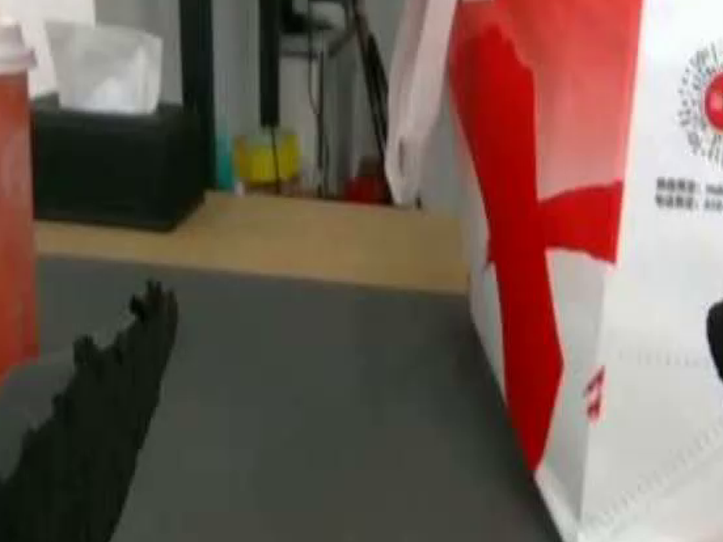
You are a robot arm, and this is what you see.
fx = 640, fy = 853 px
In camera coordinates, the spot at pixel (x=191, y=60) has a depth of 101.0 cm.
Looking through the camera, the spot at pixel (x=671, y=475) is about 33.4 cm away.
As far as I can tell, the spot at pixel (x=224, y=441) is 43.0 cm from the camera.
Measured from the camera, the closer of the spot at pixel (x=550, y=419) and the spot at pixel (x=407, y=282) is the spot at pixel (x=550, y=419).
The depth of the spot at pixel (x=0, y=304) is 42.5 cm.
